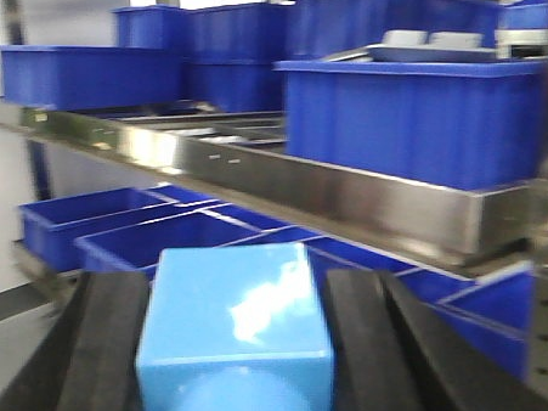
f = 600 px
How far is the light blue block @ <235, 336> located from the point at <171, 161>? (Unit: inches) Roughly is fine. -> It's about 40 inches.
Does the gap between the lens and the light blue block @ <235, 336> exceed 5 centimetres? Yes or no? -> yes
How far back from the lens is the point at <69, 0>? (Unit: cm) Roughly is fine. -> Roughly 211 centimetres.
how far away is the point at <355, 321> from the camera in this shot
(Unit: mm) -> The point at <355, 321> sits about 101 millimetres away.
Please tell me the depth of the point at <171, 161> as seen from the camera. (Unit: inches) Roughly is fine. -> Its depth is about 43 inches.
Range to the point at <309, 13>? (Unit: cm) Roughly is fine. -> The camera is 145 centimetres from the point at <309, 13>.
